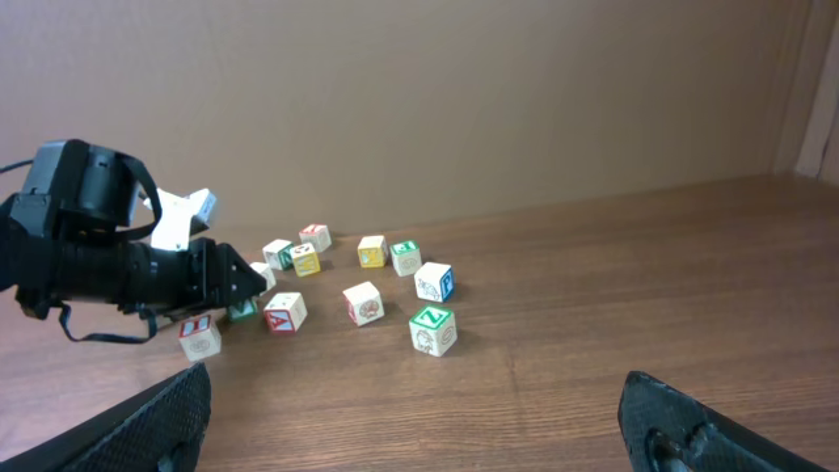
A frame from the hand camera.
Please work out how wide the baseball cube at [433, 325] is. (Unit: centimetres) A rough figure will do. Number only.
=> 4
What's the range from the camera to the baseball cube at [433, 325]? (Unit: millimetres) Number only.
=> 368
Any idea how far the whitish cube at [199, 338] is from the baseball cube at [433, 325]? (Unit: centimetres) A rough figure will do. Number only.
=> 23
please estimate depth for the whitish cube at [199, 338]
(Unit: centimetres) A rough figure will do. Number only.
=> 41
